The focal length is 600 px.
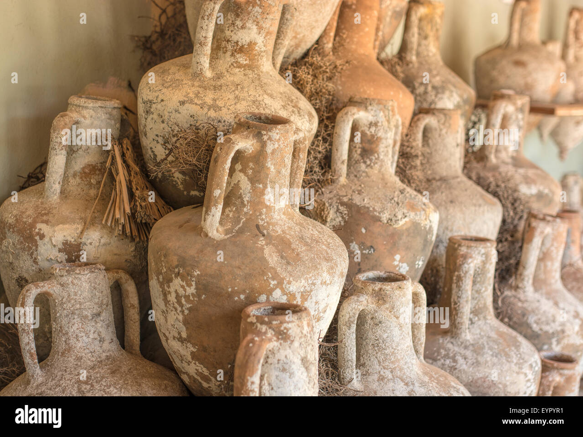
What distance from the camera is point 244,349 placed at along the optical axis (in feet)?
3.56

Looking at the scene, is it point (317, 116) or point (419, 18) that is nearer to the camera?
point (317, 116)

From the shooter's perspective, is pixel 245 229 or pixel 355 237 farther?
pixel 355 237

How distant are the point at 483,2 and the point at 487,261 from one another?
82.0 inches

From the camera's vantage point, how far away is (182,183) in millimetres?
1542

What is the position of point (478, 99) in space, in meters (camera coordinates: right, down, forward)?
(0.93, -0.59, 2.98)

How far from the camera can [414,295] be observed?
1.55 meters

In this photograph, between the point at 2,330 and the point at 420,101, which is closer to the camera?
the point at 2,330

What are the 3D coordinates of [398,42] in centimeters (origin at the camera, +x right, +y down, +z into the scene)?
(52, -86, 293)

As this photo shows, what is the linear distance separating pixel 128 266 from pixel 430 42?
151 centimetres

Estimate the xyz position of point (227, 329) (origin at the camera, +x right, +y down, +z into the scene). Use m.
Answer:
(-0.13, 0.23, 1.24)

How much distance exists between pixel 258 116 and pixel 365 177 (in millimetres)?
460

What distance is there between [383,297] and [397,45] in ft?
6.12

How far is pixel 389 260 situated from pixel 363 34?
797mm

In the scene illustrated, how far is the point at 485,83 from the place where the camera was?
292 cm

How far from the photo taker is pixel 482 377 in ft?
5.61

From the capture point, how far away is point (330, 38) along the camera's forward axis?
1917 mm

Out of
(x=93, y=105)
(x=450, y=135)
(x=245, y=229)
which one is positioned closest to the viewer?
(x=245, y=229)

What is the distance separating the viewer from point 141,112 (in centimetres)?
154

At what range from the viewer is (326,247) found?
134 cm

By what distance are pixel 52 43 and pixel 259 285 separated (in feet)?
3.37

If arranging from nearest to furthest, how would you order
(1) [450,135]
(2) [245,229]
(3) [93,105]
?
(2) [245,229], (3) [93,105], (1) [450,135]

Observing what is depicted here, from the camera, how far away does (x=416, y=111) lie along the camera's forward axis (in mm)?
2304
